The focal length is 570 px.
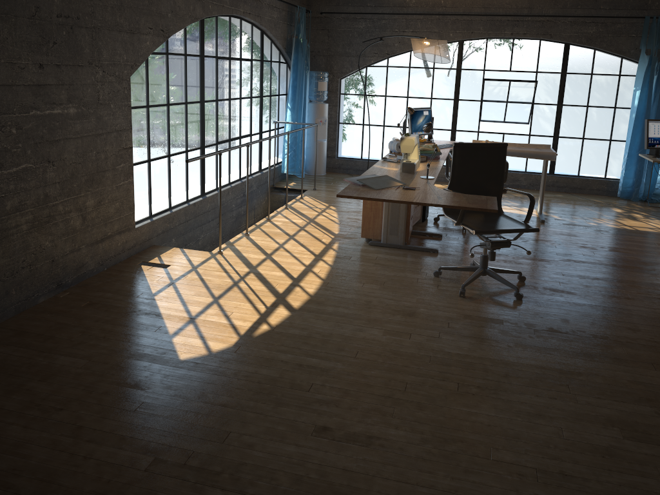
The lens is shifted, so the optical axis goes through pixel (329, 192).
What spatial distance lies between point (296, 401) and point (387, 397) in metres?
0.42

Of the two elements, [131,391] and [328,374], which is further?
[328,374]

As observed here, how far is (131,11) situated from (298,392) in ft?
9.90

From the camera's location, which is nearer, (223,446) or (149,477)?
(149,477)

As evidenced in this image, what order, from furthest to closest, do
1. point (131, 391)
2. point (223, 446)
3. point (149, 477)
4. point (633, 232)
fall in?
point (633, 232) → point (131, 391) → point (223, 446) → point (149, 477)

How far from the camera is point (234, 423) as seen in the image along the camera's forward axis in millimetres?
2416

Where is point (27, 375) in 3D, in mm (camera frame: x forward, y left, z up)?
(2720, 1447, -876)

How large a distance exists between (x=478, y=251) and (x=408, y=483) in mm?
3053

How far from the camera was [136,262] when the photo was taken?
170 inches

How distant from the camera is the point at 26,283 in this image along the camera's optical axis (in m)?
3.41

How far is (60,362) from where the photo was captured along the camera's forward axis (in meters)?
2.85

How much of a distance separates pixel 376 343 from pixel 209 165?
680 inches

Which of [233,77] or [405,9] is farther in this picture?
[233,77]

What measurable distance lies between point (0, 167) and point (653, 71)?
7065 mm

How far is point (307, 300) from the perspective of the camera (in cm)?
374

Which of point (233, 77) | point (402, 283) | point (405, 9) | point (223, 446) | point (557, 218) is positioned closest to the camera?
point (223, 446)

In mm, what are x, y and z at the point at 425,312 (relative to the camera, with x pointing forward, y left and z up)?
(3622, -609, -768)

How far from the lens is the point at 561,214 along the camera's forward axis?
21.0ft

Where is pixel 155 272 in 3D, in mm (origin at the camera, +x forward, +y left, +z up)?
(4122, 1268, -585)

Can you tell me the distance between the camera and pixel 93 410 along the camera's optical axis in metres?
2.47

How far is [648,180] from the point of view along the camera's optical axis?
283 inches

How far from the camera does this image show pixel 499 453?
90.3 inches

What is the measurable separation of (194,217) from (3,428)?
3.19 m
